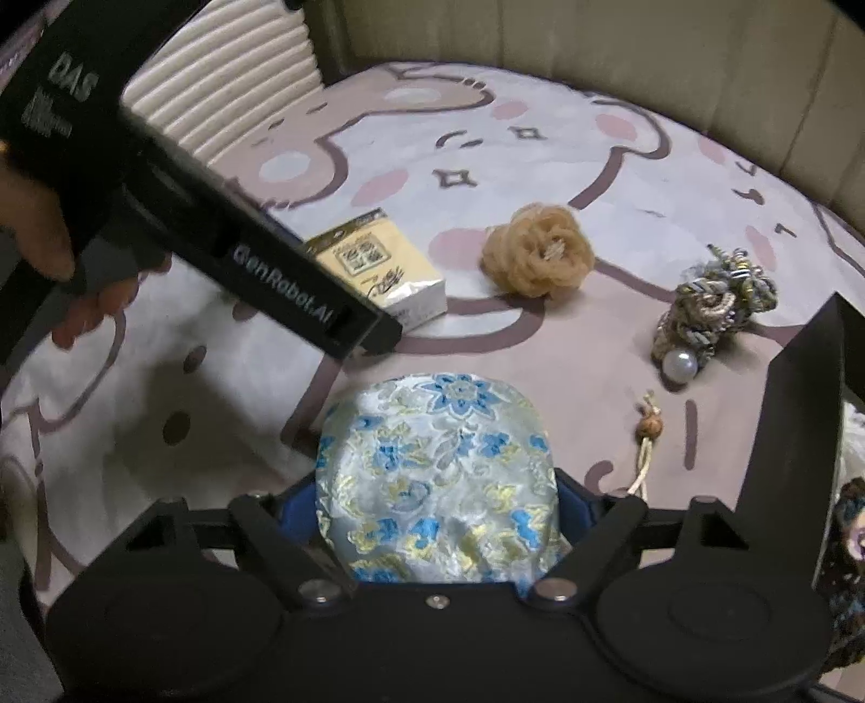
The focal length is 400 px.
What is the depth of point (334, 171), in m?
0.29
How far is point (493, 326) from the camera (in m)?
0.20
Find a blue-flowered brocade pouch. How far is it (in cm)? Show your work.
Pixel: (438, 475)
Edge pixels: (315, 472), (556, 486)
Apparent size = sqrt((556 - 315)**2 + (486 - 472)**2) = 241 px
Actual size ~ 7.2 cm
Distance = focal length * actual size / apparent size = 400 * 7.2 / 241 = 12.0 cm
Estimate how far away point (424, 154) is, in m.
0.29
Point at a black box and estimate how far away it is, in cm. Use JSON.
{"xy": [784, 433], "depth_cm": 13.3}
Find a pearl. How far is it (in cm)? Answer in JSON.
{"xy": [707, 312], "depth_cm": 15.7}
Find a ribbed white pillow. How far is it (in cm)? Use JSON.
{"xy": [227, 91], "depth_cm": 33.0}
